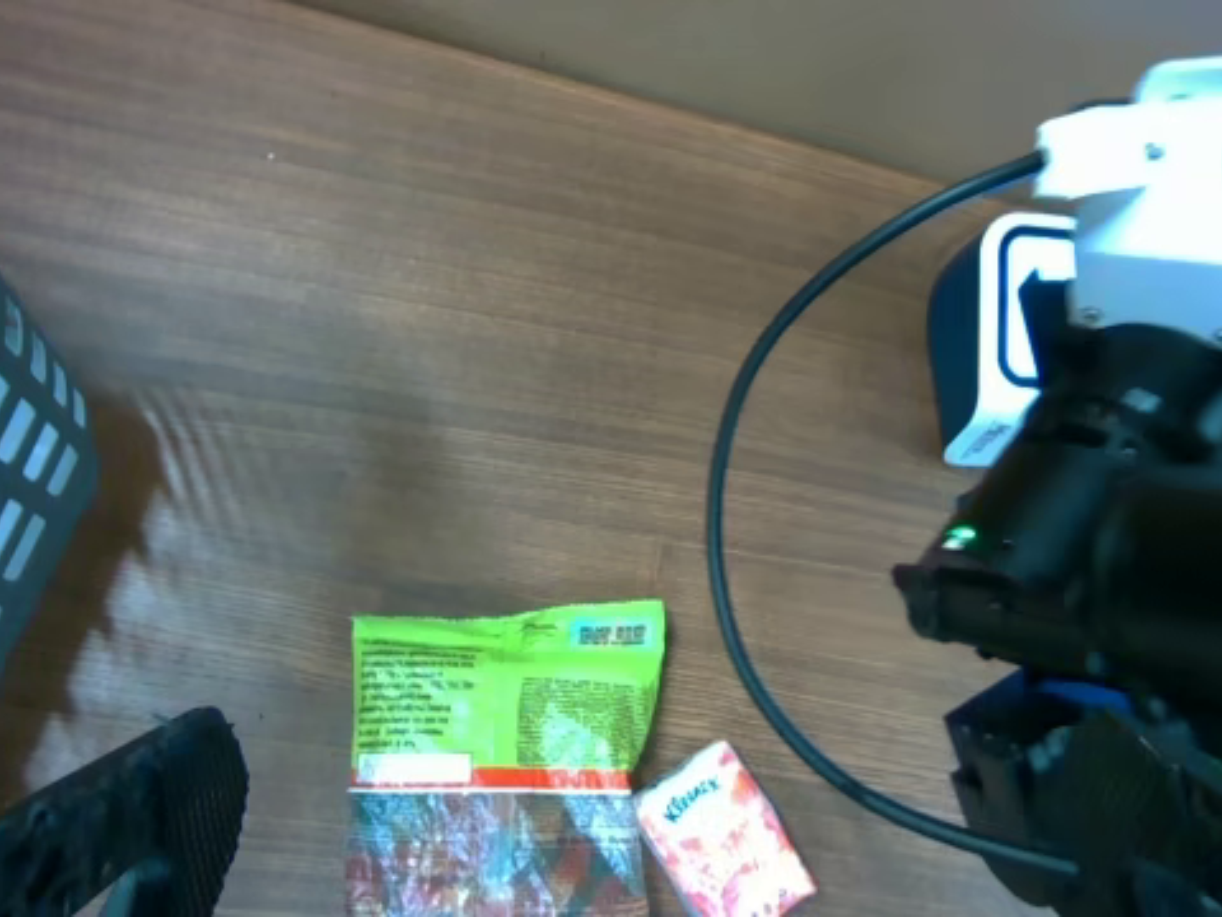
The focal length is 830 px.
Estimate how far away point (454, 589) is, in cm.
40.1
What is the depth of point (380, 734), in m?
0.35
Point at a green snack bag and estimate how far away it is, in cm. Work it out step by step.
Location: (507, 701)
Edge pixels: (352, 759), (635, 759)
Size in the image = 635 − 352 = 283 px
True size ≈ 12.0 cm
Depth = focal length × true size / size in the image = 830 × 12.0 / 283 = 35.2 cm
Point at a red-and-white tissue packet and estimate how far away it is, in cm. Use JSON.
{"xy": [711, 826], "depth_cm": 35.4}
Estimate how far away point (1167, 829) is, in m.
0.08
